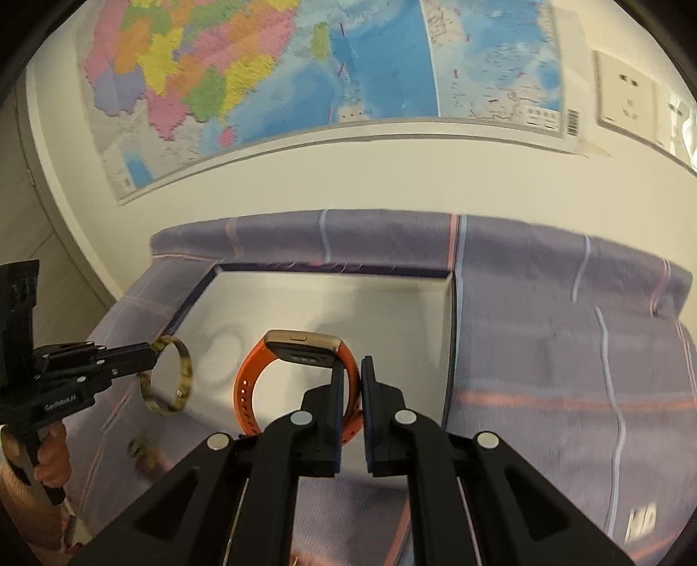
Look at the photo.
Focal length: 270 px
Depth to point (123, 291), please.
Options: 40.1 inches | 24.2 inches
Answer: 40.1 inches
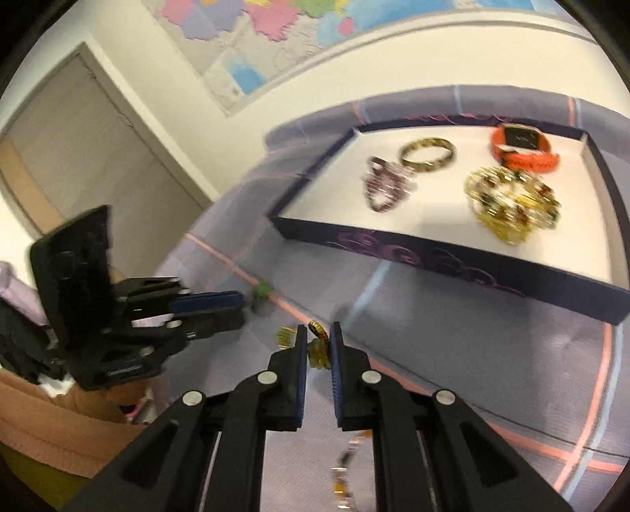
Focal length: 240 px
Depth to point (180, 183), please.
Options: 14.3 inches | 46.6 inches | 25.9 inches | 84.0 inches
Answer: 46.6 inches
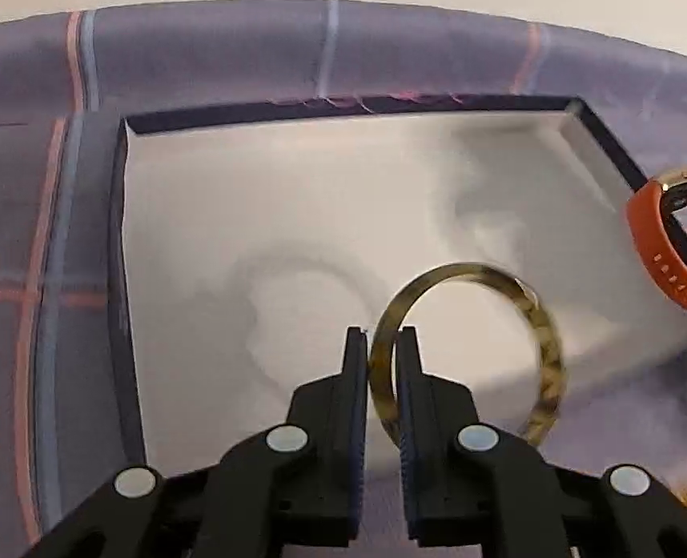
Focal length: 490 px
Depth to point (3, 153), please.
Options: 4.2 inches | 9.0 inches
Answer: 9.0 inches
